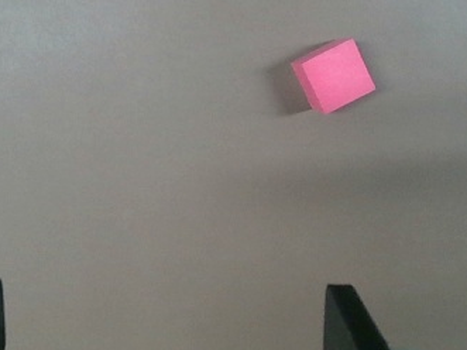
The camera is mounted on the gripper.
**What lateral offset separates the pink cube from the gripper's fingertips, in centimeters? Tell me briefly.**
My estimate is 14.8 centimeters to the right.

**How far in front of the tool tip does the pink cube sit along the gripper's pointing direction, ignoring sideways offset, in centimeters? Tell me briefly.**
40.6 centimeters from the fingertips.

